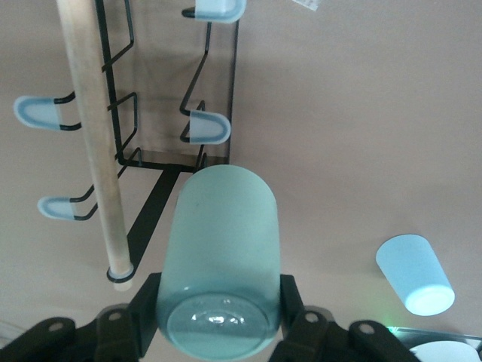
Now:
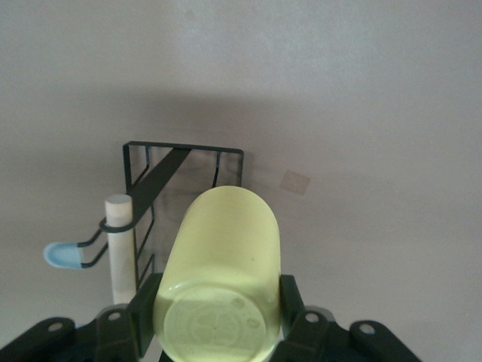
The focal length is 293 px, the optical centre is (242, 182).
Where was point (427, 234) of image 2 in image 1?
[461, 68]
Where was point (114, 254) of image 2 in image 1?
moved
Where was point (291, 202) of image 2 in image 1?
[301, 21]
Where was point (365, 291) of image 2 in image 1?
[379, 146]
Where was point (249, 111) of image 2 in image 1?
out of view
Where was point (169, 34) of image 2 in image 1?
out of view
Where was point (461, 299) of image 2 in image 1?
out of view
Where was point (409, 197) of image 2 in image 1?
[448, 13]
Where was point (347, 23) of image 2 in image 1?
out of view
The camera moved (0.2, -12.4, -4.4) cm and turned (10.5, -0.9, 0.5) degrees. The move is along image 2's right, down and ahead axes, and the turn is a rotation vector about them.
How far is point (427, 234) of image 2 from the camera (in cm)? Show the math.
Same point in image 1: (461, 68)
Lens distortion: small
Without the rotation = (461, 68) rotated by (-10.5, 0.9, -0.5) degrees = (456, 124)
Disparity in y = 124 - 234 = -110 px
Pixels from centre = 124 - 182 = -58 px
Depth = (focal length * move down - pixels from centre * move ahead) / disparity = (293 * (-12.4) - (-58) * (-4.4)) / (-110) = (-3633.2 - 255.2) / (-110) = -3888.4 / (-110) = 35.3 cm
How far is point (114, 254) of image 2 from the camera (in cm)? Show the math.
Same point in image 1: it moved, so can't triangulate
Depth by eye ~ 16.2 cm
